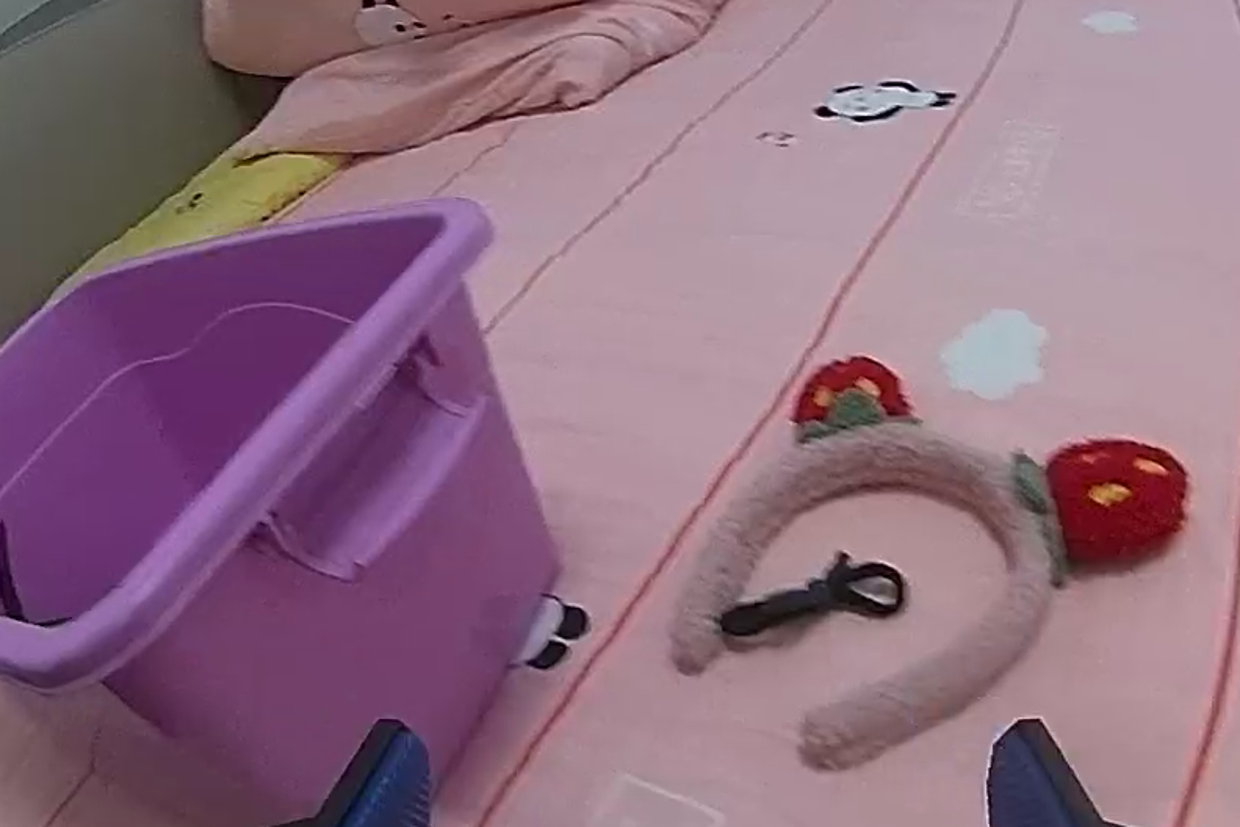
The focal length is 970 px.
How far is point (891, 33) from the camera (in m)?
0.930
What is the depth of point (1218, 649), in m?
0.336
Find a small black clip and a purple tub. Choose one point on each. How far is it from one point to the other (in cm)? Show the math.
Small black clip: at (808, 602), depth ≈ 39.4 cm
Purple tub: at (456, 246), depth ≈ 33.9 cm
Offset across the image ≈ 19.1 cm
Depth offset = 39.4 − 33.9 = 5.5 cm
Distance = √(offset across the image² + depth offset²) = √(19.1² + 5.5²) = 19.9 cm
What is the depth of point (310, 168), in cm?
107.6
